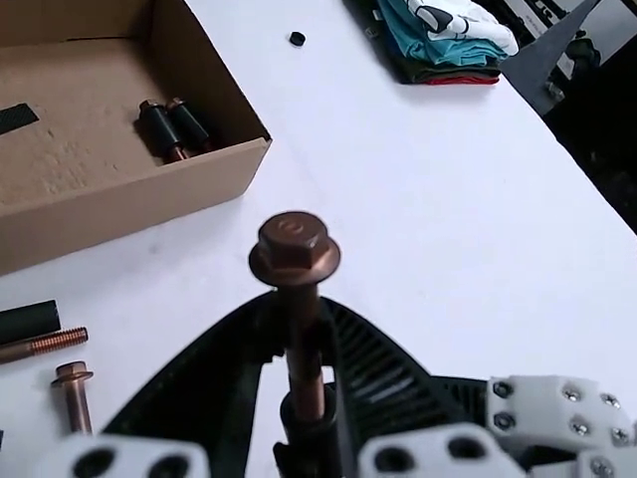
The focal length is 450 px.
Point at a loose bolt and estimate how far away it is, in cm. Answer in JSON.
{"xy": [73, 391], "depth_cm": 23.7}
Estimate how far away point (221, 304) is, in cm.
30.6
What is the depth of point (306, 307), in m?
0.112
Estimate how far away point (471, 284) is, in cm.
40.6
